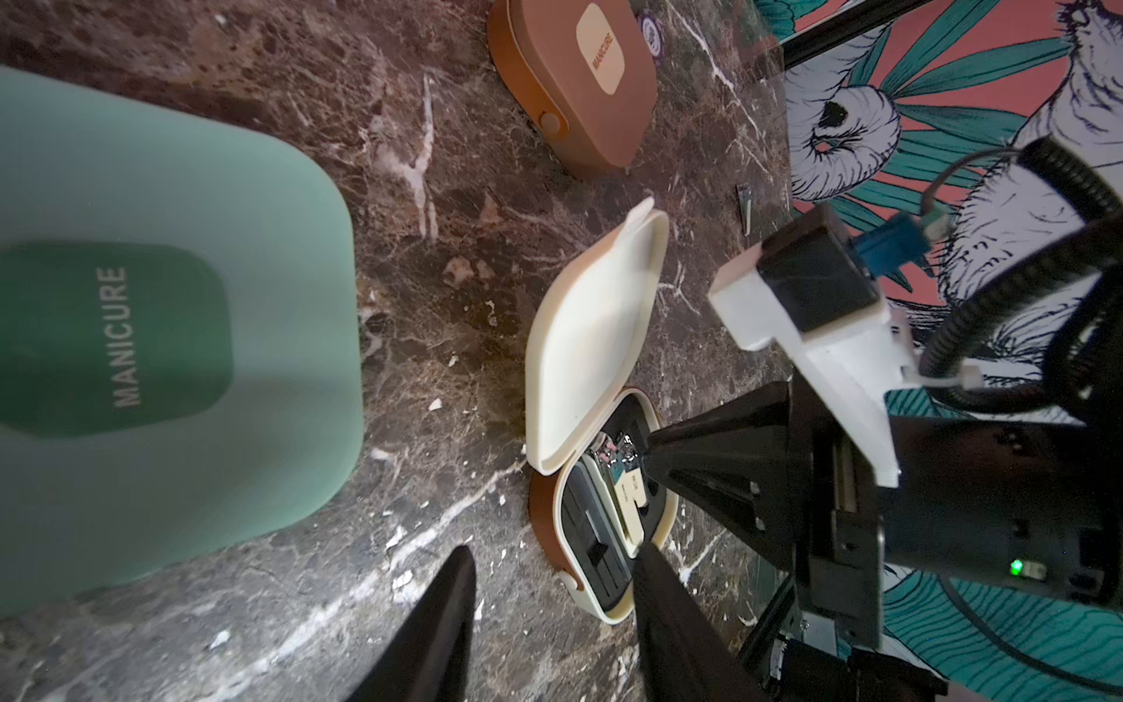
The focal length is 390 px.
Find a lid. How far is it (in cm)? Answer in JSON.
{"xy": [559, 344], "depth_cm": 13.8}
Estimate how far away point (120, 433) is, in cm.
9.0
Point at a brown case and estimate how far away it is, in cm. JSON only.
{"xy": [571, 57], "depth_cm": 21.0}
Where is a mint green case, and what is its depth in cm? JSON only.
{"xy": [181, 391], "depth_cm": 9.7}
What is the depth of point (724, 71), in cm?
44.2
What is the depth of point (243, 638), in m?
0.124
